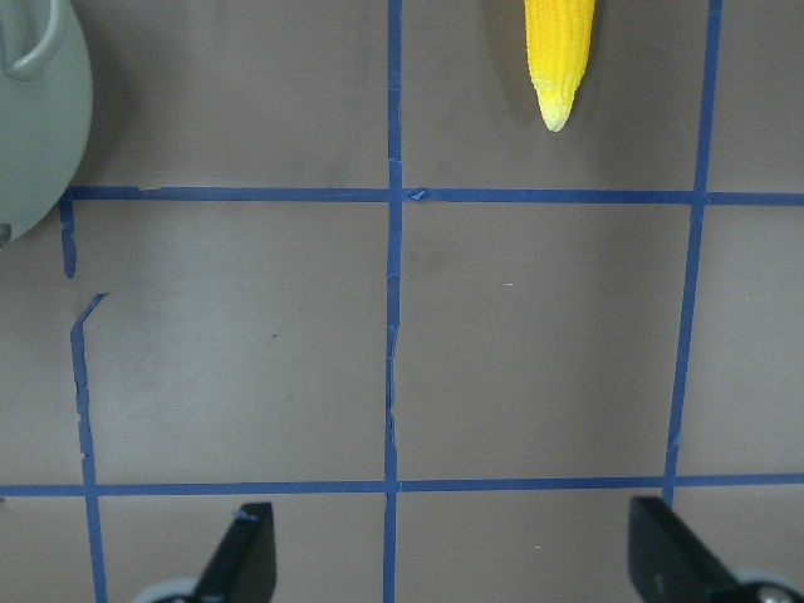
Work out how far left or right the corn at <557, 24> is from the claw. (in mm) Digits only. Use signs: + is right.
89
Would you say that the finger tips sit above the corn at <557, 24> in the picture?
no
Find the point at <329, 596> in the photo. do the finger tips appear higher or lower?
higher
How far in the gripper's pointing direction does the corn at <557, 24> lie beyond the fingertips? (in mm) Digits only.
253
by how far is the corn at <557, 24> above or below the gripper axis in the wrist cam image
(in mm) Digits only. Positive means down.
-215
